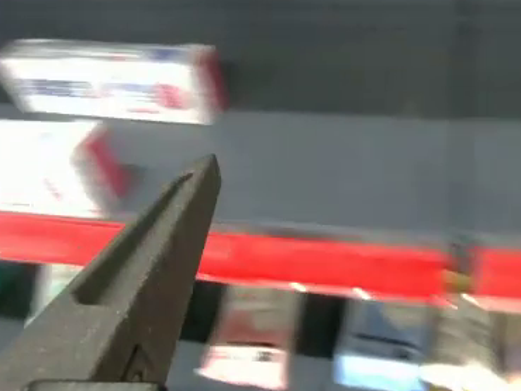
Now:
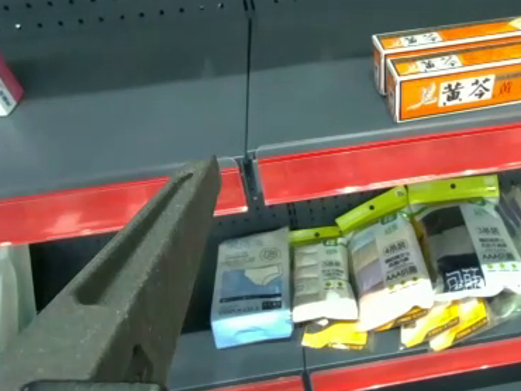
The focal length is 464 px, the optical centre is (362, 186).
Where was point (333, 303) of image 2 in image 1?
[472, 372]
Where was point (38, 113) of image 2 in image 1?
[234, 128]
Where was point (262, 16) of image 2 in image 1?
[479, 47]
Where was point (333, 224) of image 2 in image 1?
hidden
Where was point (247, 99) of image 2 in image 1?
[465, 156]
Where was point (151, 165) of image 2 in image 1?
[353, 225]
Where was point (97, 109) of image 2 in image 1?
[295, 135]
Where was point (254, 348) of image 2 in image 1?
out of view
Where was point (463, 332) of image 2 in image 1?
out of view
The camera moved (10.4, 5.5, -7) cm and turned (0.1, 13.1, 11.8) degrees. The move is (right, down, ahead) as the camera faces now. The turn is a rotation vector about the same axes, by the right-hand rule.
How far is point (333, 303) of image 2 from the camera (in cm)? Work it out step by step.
Match in image 1: (472, 372)
Lens distortion: small
Corrected for the turn = (472, 372) rotated by (-0.1, -13.1, -11.8) degrees = (399, 351)
Parallax in x = 399 - 333 = 66 px
Pixels from centre = 399 - 362 = 37 px
Depth = (focal length * move right - pixels from centre * move ahead) / parallax = (464 * 10.4 - 37 * (-7)) / 66 = (4825.6 - (-259)) / 66 = 5084.6 / 66 = 77.0 cm
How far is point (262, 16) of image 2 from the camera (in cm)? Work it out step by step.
Match in image 1: (479, 47)
Lens distortion: small
Corrected for the turn = (479, 47) rotated by (-0.1, -13.1, -11.8) degrees = (341, 41)
Parallax in x = 341 - 262 = 79 px
Pixels from centre = 341 - 362 = -21 px
Depth = (focal length * move right - pixels from centre * move ahead) / parallax = (464 * 10.4 - (-21) * (-7)) / 79 = (4825.6 - 147) / 79 = 4678.6 / 79 = 59.2 cm
